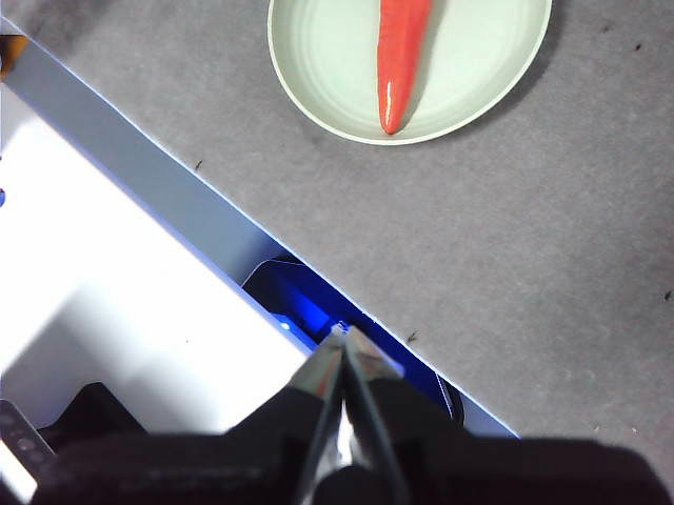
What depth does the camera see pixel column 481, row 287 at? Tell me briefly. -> I'd estimate 326 millimeters.
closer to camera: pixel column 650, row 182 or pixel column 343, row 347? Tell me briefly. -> Pixel column 343, row 347 is closer to the camera.
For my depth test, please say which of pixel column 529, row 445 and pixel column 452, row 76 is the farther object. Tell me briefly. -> Pixel column 452, row 76, by depth.
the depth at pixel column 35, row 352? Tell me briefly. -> About 401 millimeters from the camera.
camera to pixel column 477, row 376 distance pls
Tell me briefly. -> The camera is 321 millimeters from pixel column 477, row 376.
